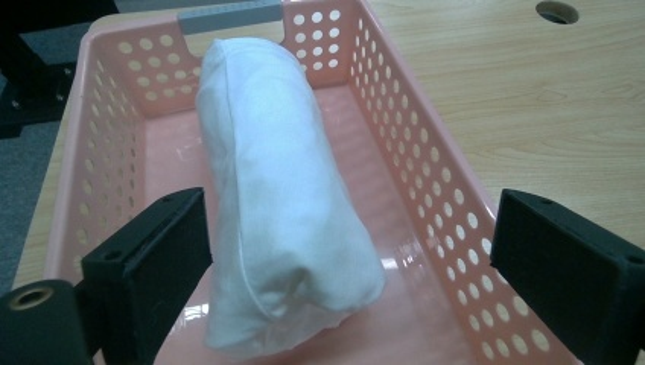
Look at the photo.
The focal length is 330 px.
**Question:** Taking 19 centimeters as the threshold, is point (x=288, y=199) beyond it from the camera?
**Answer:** No

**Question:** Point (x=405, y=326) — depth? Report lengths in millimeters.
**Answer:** 216 millimeters

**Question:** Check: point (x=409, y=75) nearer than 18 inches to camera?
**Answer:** Yes

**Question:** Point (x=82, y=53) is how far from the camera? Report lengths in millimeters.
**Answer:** 223 millimeters

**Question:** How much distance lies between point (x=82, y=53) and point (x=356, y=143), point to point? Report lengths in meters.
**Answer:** 0.211 meters

